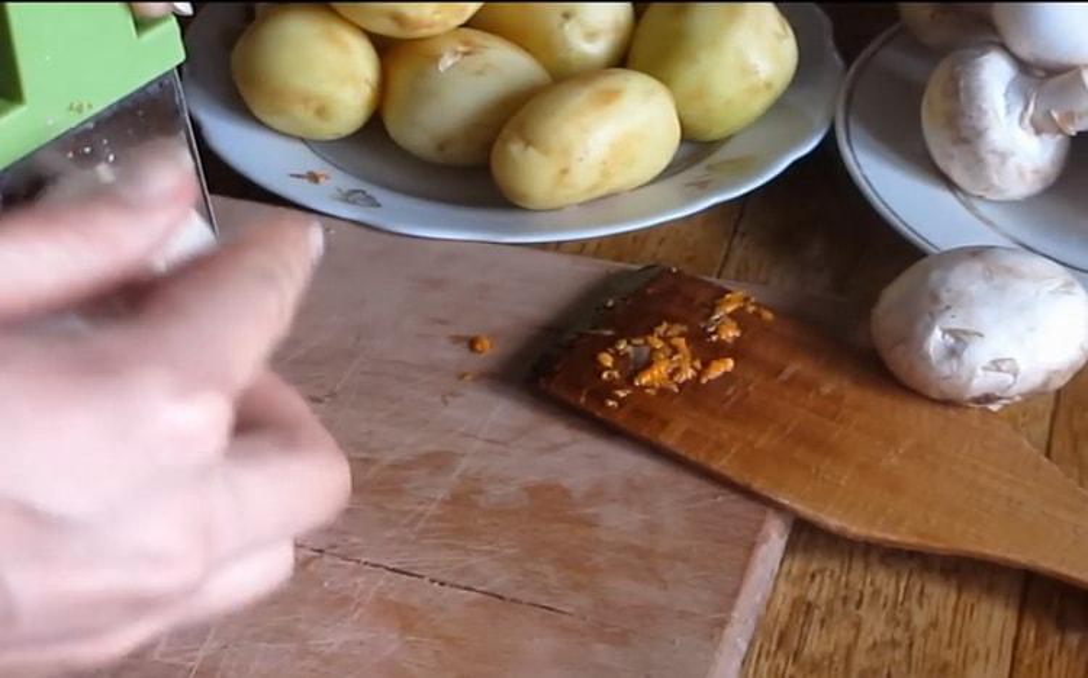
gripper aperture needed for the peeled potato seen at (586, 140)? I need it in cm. My estimate is 4.0 cm.
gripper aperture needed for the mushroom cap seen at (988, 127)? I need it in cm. My estimate is 5.3 cm.
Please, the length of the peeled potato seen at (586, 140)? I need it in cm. Approximately 6.4 cm.
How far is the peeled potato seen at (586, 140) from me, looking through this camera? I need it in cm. It's roughly 80.0 cm from the lens.
